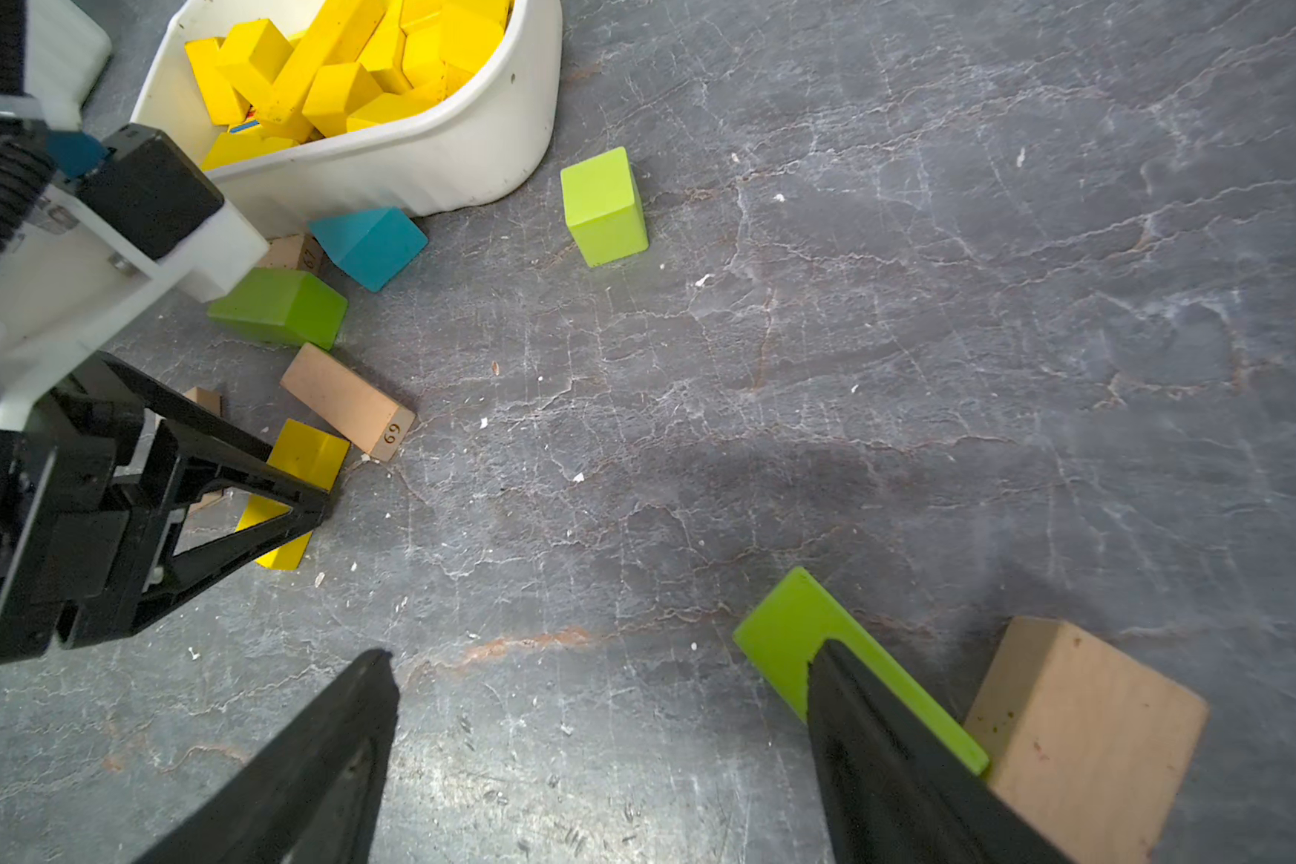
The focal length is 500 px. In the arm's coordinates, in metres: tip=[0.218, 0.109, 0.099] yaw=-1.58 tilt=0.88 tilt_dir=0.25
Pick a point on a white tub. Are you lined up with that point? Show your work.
White tub: at (454, 156)
Going straight down, the gripper lands at: (673, 657)
Gap right in the image ≈ -0.082 m
Gap up in the image ≈ 0.192 m
Image right, in the arm's axes = (cos(yaw), sin(yaw)) = (cos(-1.58), sin(-1.58)) = (-0.009, -1.000)
Image up, in the arm's axes = (-sin(yaw), cos(yaw)) = (1.000, -0.009)
Move = gap right × image right + gap up × image up = -0.082 × (-0.009, -1.000) + 0.192 × (1.000, -0.009) = (0.193, 0.080) m
New position = tip + move = (0.218, 0.109) + (0.193, 0.080) = (0.411, 0.189) m
Distance to move = √(0.193² + 0.080²) = 0.209 m
Lined up (within 0.02 m)? 0.209 ≥ 0.02, so no
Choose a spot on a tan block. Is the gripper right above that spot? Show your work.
Tan block: at (1088, 729)
Going straight down, the gripper lands at: (673, 657)
Gap right in the image ≈ 0.102 m
Gap up in the image ≈ -0.010 m
Image right, in the arm's axes = (cos(yaw), sin(yaw)) = (cos(-1.58), sin(-1.58)) = (-0.009, -1.000)
Image up, in the arm's axes = (-sin(yaw), cos(yaw)) = (1.000, -0.009)
Move = gap right × image right + gap up × image up = 0.102 × (-0.009, -1.000) + (-0.010) × (1.000, -0.009) = (-0.011, -0.102) m
New position = tip + move = (0.218, 0.109) + (-0.011, -0.102) = (0.207, 0.007) m
Distance to move = √((-0.011)² + (-0.102)²) = 0.103 m
Lined up (within 0.02 m)? 0.103 ≥ 0.02, so no
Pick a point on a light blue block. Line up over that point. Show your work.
Light blue block: at (375, 240)
Going straight down, the gripper lands at: (673, 657)
Gap right in the image ≈ -0.137 m
Gap up in the image ≈ 0.176 m
Image right, in the arm's axes = (cos(yaw), sin(yaw)) = (cos(-1.58), sin(-1.58)) = (-0.009, -1.000)
Image up, in the arm's axes = (-sin(yaw), cos(yaw)) = (1.000, -0.009)
Move = gap right × image right + gap up × image up = -0.137 × (-0.009, -1.000) + 0.176 × (1.000, -0.009) = (0.177, 0.135) m
New position = tip + move = (0.218, 0.109) + (0.177, 0.135) = (0.395, 0.244) m
Distance to move = √(0.177² + 0.135²) = 0.223 m
Already lined up (within 0.02 m)? 0.223 ≥ 0.02, so no
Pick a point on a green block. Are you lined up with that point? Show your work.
Green block: at (598, 182)
Going straight down, the gripper lands at: (673, 657)
Gap right in the image ≈ -0.017 m
Gap up in the image ≈ 0.171 m
Image right, in the arm's axes = (cos(yaw), sin(yaw)) = (cos(-1.58), sin(-1.58)) = (-0.009, -1.000)
Image up, in the arm's axes = (-sin(yaw), cos(yaw)) = (1.000, -0.009)
Move = gap right × image right + gap up × image up = -0.017 × (-0.009, -1.000) + 0.171 × (1.000, -0.009) = (0.171, 0.015) m
New position = tip + move = (0.218, 0.109) + (0.171, 0.015) = (0.389, 0.124) m
Distance to move = √(0.171² + 0.015²) = 0.172 m
Lined up (within 0.02 m)? 0.172 ≥ 0.02, so no
